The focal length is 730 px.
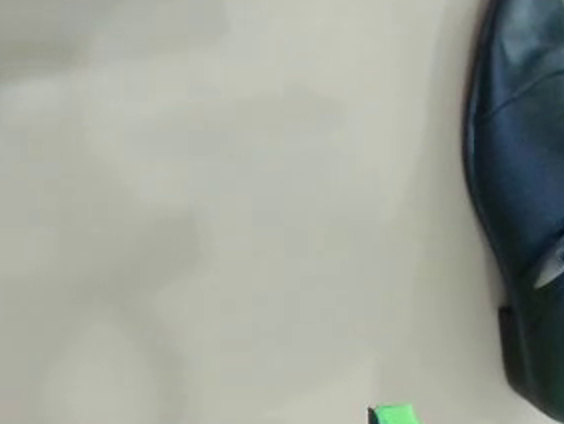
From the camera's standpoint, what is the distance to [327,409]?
0.42 meters

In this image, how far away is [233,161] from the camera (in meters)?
0.38

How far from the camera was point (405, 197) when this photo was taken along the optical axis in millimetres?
415

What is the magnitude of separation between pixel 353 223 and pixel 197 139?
0.10 meters

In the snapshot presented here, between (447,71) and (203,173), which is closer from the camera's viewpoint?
(203,173)

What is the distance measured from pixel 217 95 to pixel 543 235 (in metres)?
0.20

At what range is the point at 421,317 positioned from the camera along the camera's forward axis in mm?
430

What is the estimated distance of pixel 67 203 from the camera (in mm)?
348

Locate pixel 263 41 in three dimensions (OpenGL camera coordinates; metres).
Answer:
(-0.008, 0.089, -0.373)

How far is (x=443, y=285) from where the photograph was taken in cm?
43.3

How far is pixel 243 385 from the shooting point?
0.40 m

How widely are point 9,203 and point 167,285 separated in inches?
3.62

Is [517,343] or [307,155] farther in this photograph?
[517,343]

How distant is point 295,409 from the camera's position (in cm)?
40.9

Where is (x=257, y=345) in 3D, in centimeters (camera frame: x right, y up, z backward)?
(-1.3, -7.3, -39.4)

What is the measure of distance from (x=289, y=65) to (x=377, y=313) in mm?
150
